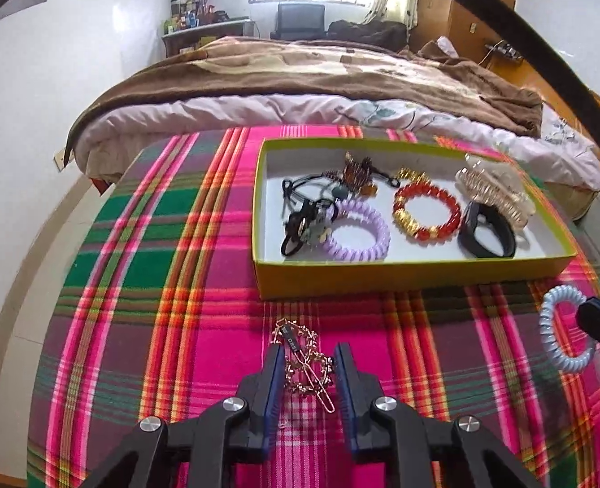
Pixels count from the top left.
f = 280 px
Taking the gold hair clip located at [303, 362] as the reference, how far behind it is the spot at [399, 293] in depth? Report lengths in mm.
about 32 mm
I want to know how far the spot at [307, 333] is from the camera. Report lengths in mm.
about 147 mm
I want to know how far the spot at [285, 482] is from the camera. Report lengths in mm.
about 92 mm
